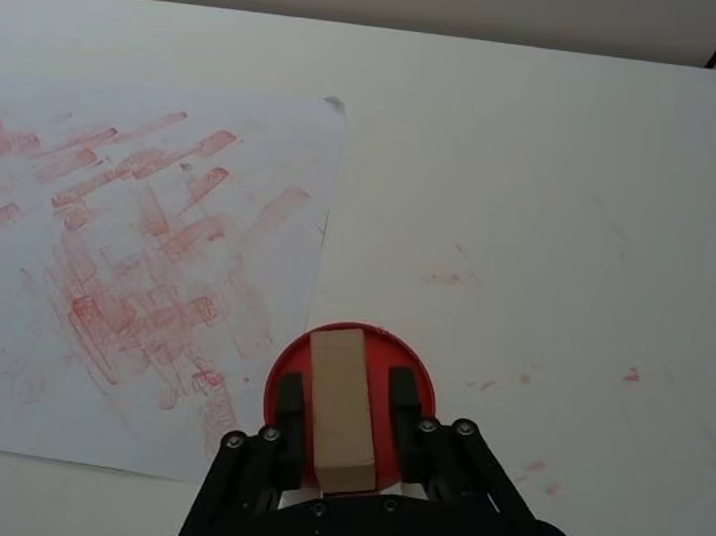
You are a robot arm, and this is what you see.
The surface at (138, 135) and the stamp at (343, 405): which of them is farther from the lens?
The surface at (138, 135).
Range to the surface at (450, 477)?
Approx. 13.2 cm.
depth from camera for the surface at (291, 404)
Approx. 15.6 cm.
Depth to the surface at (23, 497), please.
Approx. 18.1 cm.
